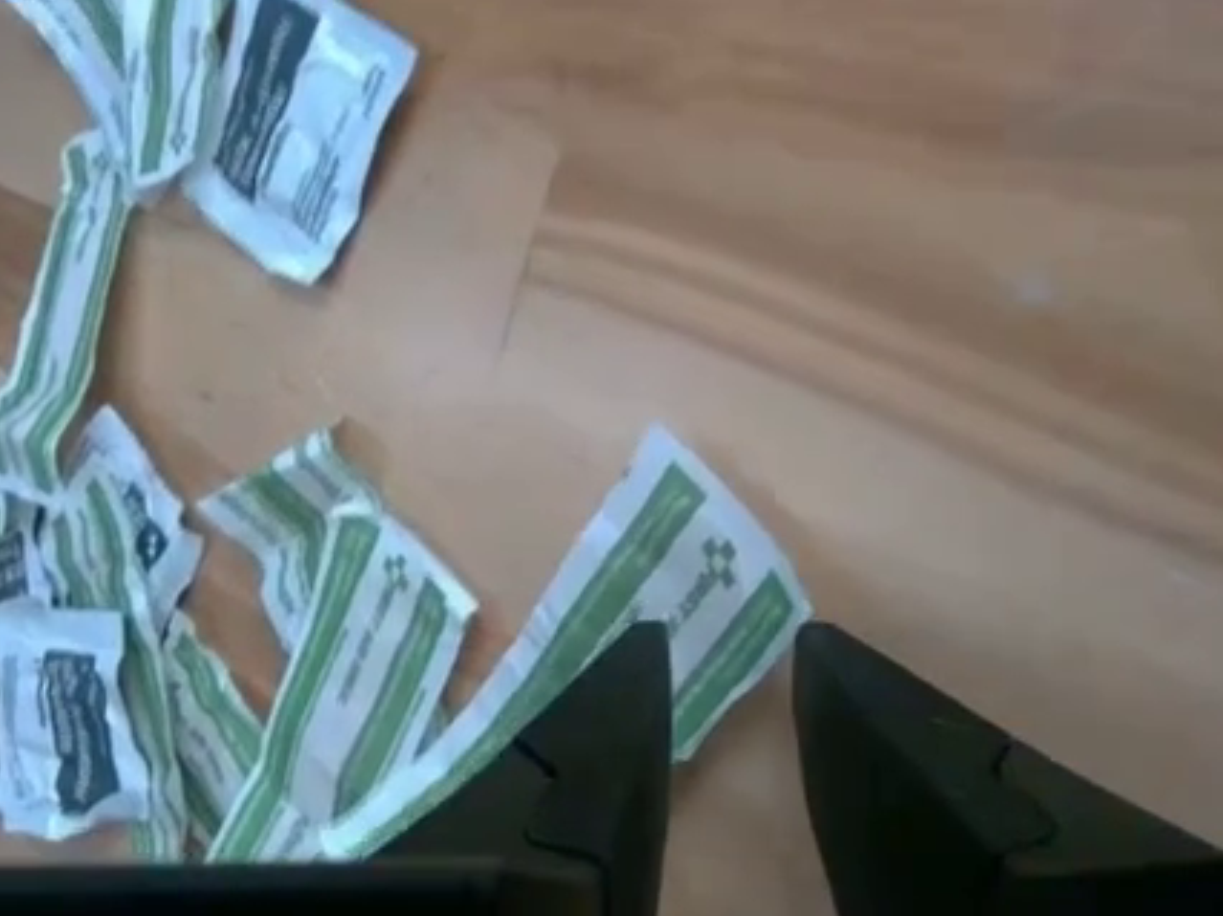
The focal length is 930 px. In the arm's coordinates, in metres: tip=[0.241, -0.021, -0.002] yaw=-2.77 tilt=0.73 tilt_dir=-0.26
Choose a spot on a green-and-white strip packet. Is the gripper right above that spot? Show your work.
Green-and-white strip packet: pixel (366, 679)
Going straight down, the gripper lands at: (759, 653)
Gap right in the image ≈ -0.069 m
Gap up in the image ≈ -0.010 m
Image right, in the arm's axes = (cos(yaw), sin(yaw)) = (cos(-2.77), sin(-2.77)) = (-0.932, -0.363)
Image up, in the arm's axes = (-sin(yaw), cos(yaw)) = (0.363, -0.932)
Move = gap right × image right + gap up × image up = -0.069 × (-0.932, -0.363) + (-0.010) × (0.363, -0.932) = (0.061, 0.034) m
Goal = tip + move = (0.241, -0.021) + (0.061, 0.034) = (0.302, 0.013) m
Distance to move = √(0.061² + 0.034²) = 0.070 m
Lined up (within 0.02 m)? 0.070 ≥ 0.02, so no
